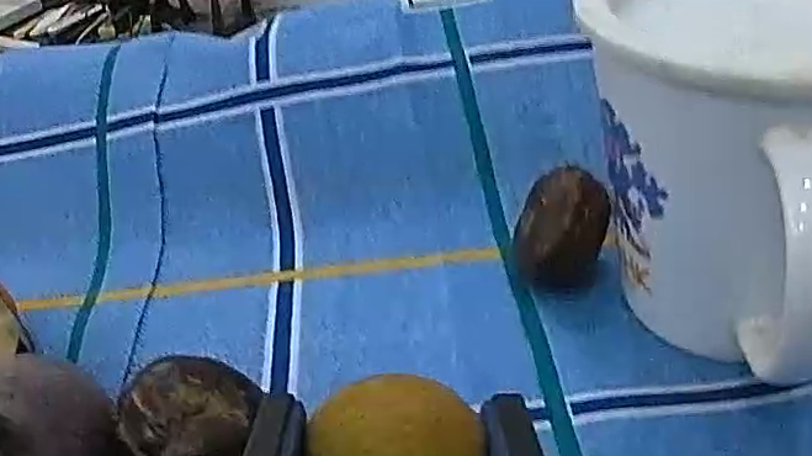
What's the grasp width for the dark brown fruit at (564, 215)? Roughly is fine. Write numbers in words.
three centimetres
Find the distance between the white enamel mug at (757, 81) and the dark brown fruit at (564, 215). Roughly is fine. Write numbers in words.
nine centimetres
